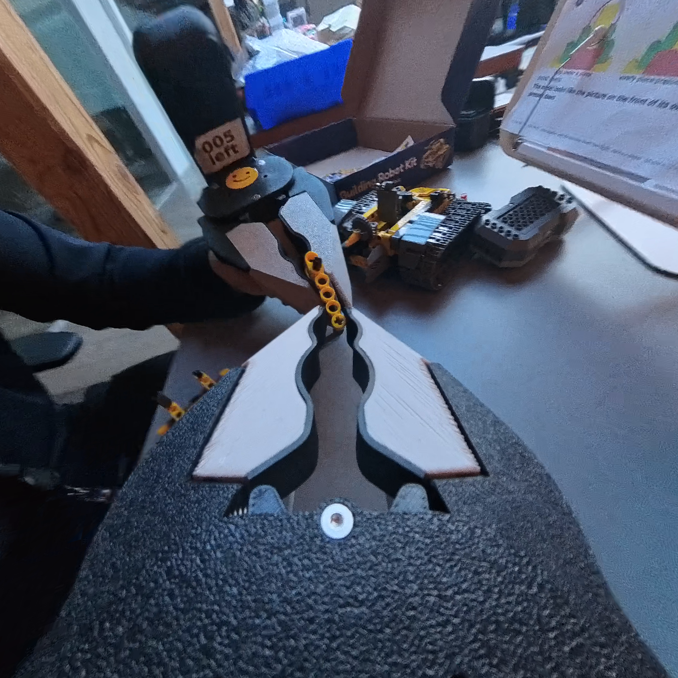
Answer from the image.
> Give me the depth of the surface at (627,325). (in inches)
about 8.7 in
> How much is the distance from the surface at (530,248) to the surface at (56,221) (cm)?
about 401.0 cm
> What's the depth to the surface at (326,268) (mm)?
about 164 mm
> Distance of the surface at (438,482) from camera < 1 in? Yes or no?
no
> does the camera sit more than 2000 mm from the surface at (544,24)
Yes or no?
yes
